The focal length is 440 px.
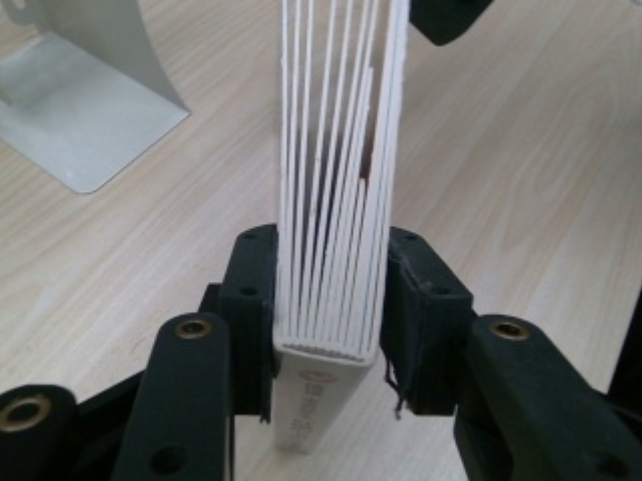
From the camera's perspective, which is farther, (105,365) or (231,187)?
(231,187)

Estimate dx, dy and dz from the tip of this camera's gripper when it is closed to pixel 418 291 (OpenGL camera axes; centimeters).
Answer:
(1.6, -0.2, 3.3)

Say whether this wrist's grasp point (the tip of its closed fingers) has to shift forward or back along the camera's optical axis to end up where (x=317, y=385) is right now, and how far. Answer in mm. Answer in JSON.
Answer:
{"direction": "back", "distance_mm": 24}

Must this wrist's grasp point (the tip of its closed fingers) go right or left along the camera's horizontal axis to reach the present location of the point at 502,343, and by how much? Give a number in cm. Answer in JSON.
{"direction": "right", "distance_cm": 2.7}

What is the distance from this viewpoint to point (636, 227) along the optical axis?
256 mm

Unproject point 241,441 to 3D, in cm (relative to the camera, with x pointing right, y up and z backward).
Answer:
(-3.3, -8.3, -17.7)

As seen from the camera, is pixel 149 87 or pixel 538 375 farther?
pixel 149 87

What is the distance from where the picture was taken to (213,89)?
0.923 ft

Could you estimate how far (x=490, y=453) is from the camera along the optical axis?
0.223 feet

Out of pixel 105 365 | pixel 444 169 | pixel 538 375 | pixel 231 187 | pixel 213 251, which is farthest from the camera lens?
pixel 444 169

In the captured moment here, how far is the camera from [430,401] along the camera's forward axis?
0.265 ft

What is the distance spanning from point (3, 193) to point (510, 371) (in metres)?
0.261

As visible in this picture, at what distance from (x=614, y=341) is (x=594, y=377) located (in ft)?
0.077

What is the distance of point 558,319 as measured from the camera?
22.1cm

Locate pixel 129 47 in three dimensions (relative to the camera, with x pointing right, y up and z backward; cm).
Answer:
(-11.7, 11.8, -25.7)

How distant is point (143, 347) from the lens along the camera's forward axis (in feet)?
0.628

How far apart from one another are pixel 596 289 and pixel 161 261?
0.223 meters

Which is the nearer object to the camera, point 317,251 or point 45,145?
point 317,251

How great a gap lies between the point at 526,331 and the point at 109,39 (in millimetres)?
288

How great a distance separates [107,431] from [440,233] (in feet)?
0.673

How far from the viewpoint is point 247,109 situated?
27.5cm

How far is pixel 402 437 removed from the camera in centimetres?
18.6

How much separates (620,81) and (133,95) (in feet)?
1.111

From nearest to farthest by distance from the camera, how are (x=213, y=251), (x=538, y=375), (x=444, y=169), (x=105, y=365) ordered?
(x=538, y=375) < (x=105, y=365) < (x=213, y=251) < (x=444, y=169)

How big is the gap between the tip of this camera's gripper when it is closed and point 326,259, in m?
0.032

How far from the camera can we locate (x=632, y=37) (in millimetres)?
354

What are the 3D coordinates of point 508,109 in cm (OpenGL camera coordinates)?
(12.4, 8.7, -29.7)
